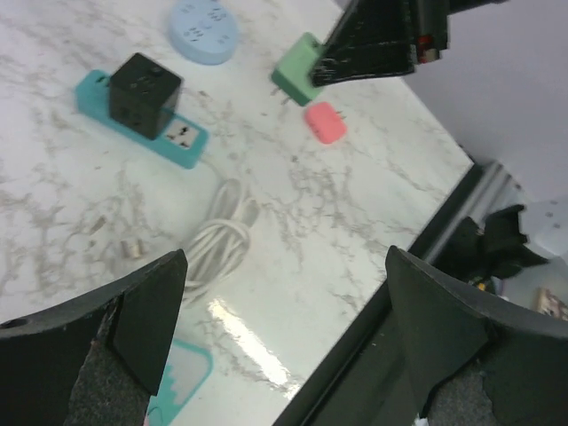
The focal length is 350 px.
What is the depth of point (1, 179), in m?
0.364
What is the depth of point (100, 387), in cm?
8.2
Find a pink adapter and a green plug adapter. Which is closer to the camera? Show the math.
Pink adapter: pixel (326, 123), depth ~ 56.3 cm
Green plug adapter: pixel (290, 77), depth ~ 28.9 cm
Compare the depths: 28.9 < 56.3
Answer: green plug adapter
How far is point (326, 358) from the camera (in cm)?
44.5
